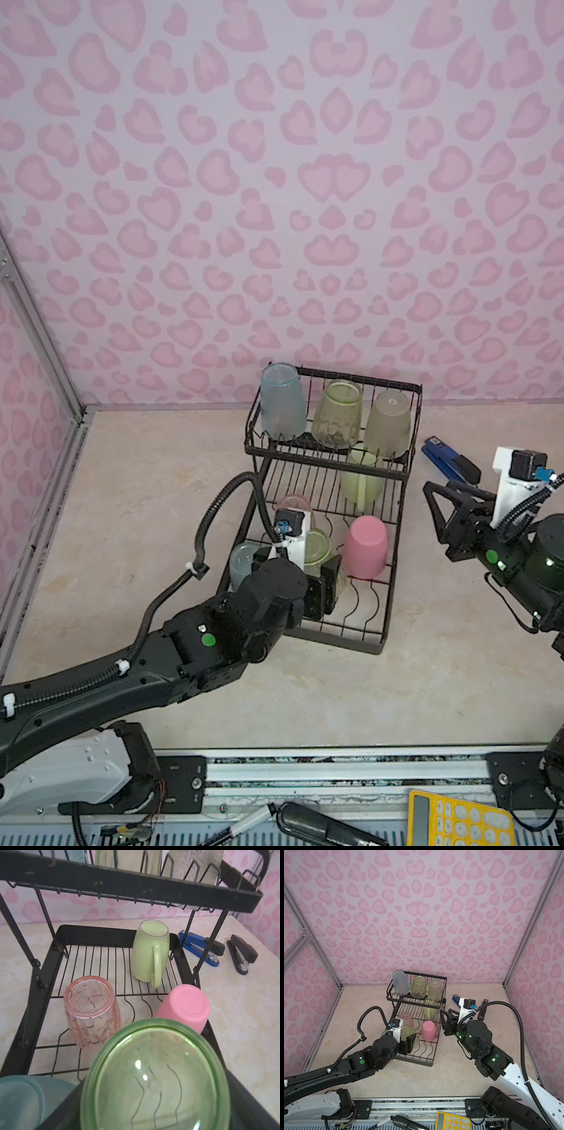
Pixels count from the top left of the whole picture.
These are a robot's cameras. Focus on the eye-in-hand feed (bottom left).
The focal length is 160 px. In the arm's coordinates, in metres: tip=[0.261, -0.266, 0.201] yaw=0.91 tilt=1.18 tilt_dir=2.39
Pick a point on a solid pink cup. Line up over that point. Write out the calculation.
Solid pink cup: at (183, 1005)
Spot straight below the gripper: (130, 1113)
Error right in the image ≈ 0.047 m
Error up in the image ≈ 0.098 m
Image right, in the arm's axes = (cos(yaw), sin(yaw)) = (cos(0.91), sin(0.91)) = (0.614, 0.790)
Image up, in the arm's axes = (-sin(yaw), cos(yaw)) = (-0.790, 0.614)
Move = error right × image right + error up × image up = 0.047 × (0.614, 0.790) + 0.098 × (-0.790, 0.614) = (-0.049, 0.097) m
New position = tip + move = (0.261, -0.266) + (-0.049, 0.097) = (0.212, -0.169) m
Length of the move = √((-0.049)² + 0.097²) = 0.109 m
Lined up before moving (within 0.02 m)? 0.109 ≥ 0.02, so no
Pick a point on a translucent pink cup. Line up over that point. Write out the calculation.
Translucent pink cup: at (90, 1010)
Spot straight below the gripper: (130, 1113)
Error right in the image ≈ -0.070 m
Error up in the image ≈ 0.090 m
Image right, in the arm's axes = (cos(yaw), sin(yaw)) = (cos(0.91), sin(0.91)) = (0.614, 0.790)
Image up, in the arm's axes = (-sin(yaw), cos(yaw)) = (-0.790, 0.614)
Move = error right × image right + error up × image up = -0.070 × (0.614, 0.790) + 0.090 × (-0.790, 0.614) = (-0.114, 0.000) m
New position = tip + move = (0.261, -0.266) + (-0.114, 0.000) = (0.147, -0.266) m
Length of the move = √((-0.114)² + 0.000²) = 0.114 m
Lined up before moving (within 0.02 m)? 0.114 ≥ 0.02, so no
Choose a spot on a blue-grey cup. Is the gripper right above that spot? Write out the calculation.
Blue-grey cup: at (1, 1102)
Spot straight below the gripper: (130, 1113)
Error right in the image ≈ -0.107 m
Error up in the image ≈ -0.004 m
Image right, in the arm's axes = (cos(yaw), sin(yaw)) = (cos(0.91), sin(0.91)) = (0.614, 0.790)
Image up, in the arm's axes = (-sin(yaw), cos(yaw)) = (-0.790, 0.614)
Move = error right × image right + error up × image up = -0.107 × (0.614, 0.790) + (-0.004) × (-0.790, 0.614) = (-0.063, -0.087) m
New position = tip + move = (0.261, -0.266) + (-0.063, -0.087) = (0.198, -0.353) m
Length of the move = √((-0.063)² + (-0.087)²) = 0.107 m
Lined up (within 0.02 m)? 0.107 ≥ 0.02, so no
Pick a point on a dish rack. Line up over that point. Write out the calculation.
Dish rack: at (134, 886)
Spot straight below the gripper: (130, 1113)
Error right in the image ≈ -0.030 m, after correcting for the viewing angle (in raw pixels, the point is right of the landing spot)
Error up in the image ≈ 0.122 m
Image right, in the arm's axes = (cos(yaw), sin(yaw)) = (cos(0.91), sin(0.91)) = (0.614, 0.790)
Image up, in the arm's axes = (-sin(yaw), cos(yaw)) = (-0.790, 0.614)
Move = error right × image right + error up × image up = -0.030 × (0.614, 0.790) + 0.122 × (-0.790, 0.614) = (-0.115, 0.051) m
New position = tip + move = (0.261, -0.266) + (-0.115, 0.051) = (0.146, -0.215) m
Length of the move = √((-0.115)² + 0.051²) = 0.126 m
Lined up before moving (within 0.02 m)? 0.126 ≥ 0.02, so no
